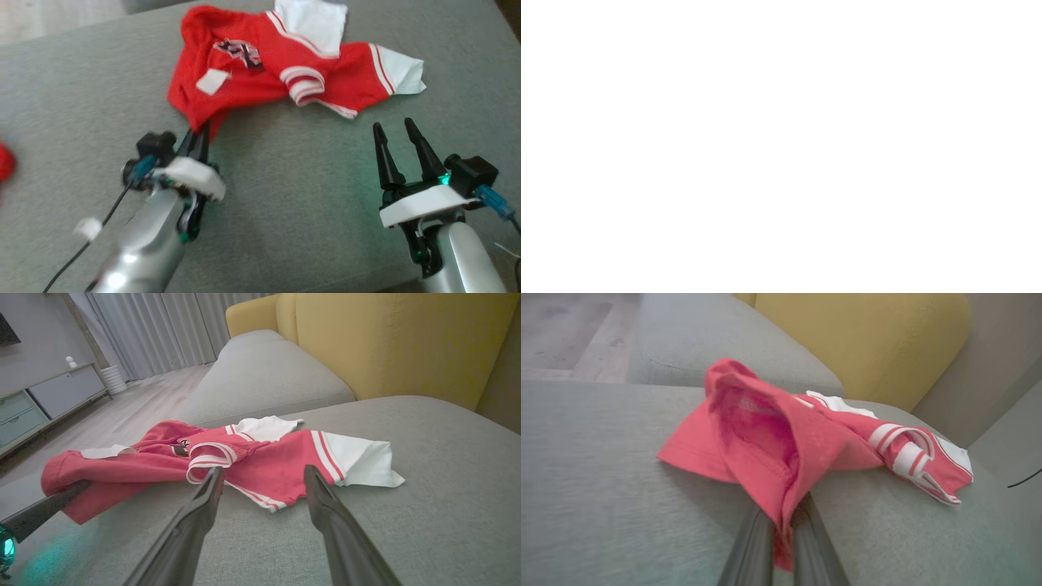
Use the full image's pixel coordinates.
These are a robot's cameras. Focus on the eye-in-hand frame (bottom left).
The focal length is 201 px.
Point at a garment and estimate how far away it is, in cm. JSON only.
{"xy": [264, 459], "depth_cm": 24.9}
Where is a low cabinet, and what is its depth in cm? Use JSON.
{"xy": [48, 394], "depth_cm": 183.1}
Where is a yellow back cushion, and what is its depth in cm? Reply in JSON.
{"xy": [387, 342], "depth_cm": 45.2}
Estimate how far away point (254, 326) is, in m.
2.407
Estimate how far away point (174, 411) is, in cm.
174.0
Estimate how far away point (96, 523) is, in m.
0.251
